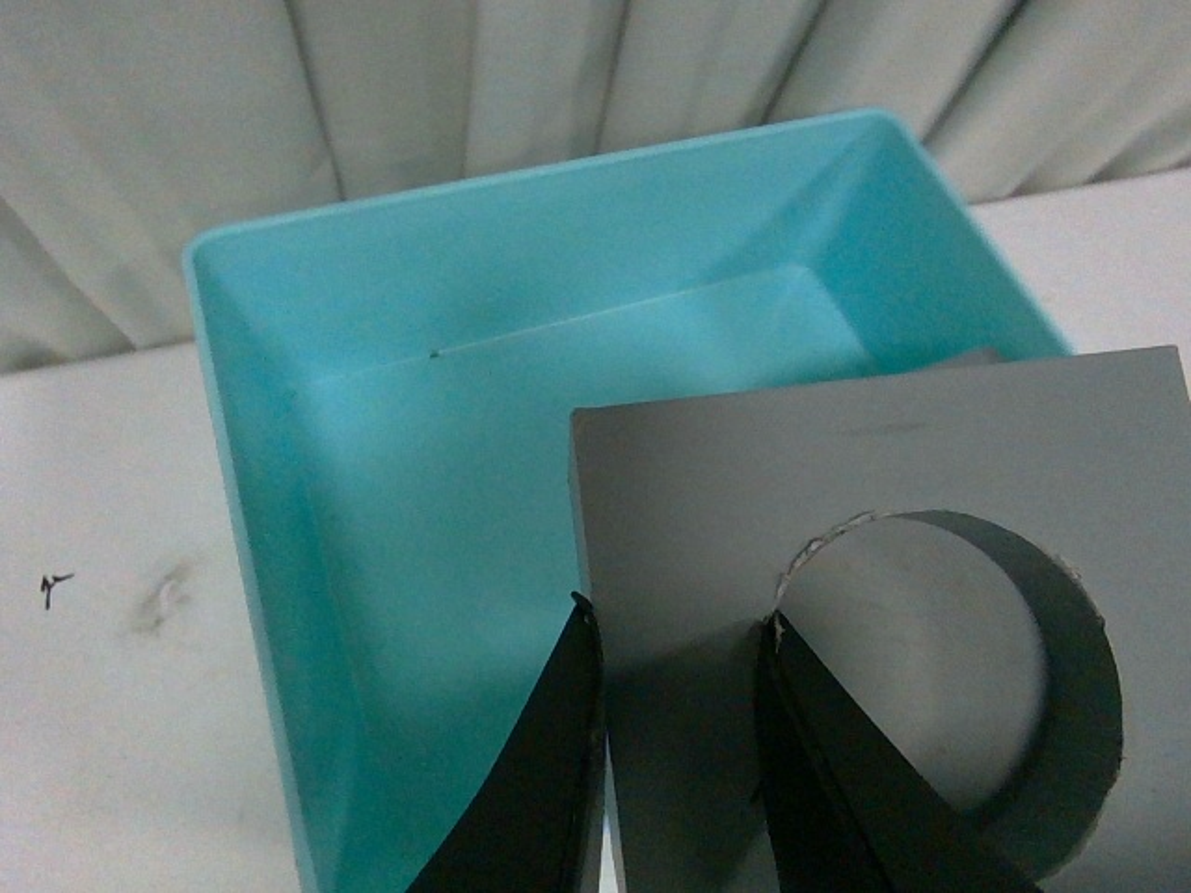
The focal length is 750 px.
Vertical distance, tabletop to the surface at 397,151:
9.9 centimetres
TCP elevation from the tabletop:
22.5 centimetres
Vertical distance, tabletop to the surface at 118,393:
0.0 centimetres
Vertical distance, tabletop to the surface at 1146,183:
0.0 centimetres
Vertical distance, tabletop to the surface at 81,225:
9.7 centimetres
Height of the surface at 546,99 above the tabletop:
12.3 centimetres
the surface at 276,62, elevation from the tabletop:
15.1 centimetres
